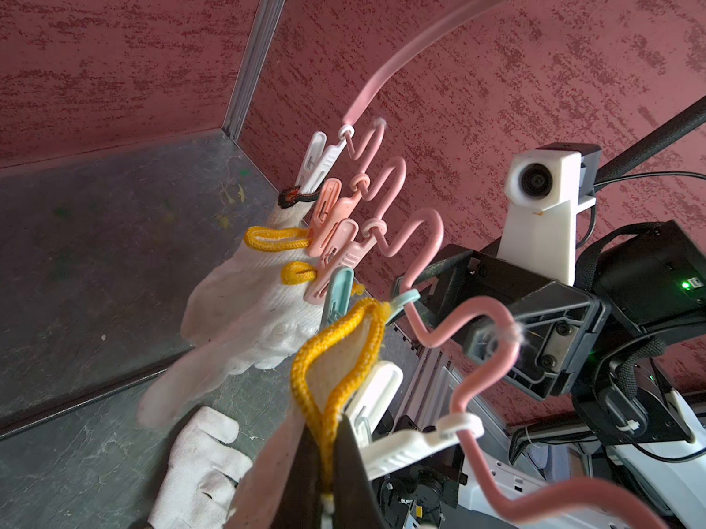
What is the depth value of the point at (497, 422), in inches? About 30.2 inches
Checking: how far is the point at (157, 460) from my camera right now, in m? About 0.354 meters
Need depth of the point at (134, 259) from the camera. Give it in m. About 0.452 meters
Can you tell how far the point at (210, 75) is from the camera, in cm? About 60.1 centimeters
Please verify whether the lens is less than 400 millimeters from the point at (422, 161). Nope
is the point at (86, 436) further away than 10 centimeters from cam Yep
